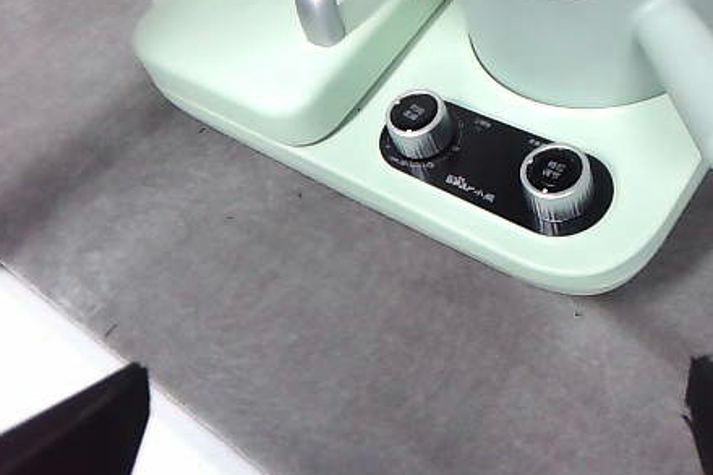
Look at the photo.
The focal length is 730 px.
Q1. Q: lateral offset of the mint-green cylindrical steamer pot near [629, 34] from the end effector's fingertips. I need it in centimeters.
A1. 9.7 centimeters right

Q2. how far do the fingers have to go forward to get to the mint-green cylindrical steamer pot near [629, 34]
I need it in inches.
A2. 9.4 inches

